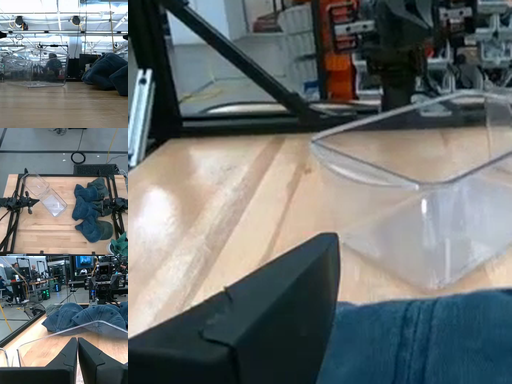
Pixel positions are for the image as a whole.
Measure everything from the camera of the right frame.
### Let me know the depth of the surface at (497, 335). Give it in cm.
18.6 centimeters

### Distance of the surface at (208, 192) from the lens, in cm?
58.7 centimeters

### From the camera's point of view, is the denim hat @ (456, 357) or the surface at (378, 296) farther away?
the surface at (378, 296)

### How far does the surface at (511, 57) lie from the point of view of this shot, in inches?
83.8 inches

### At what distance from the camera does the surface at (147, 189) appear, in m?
0.615 meters

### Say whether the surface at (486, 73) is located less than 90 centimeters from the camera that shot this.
nope

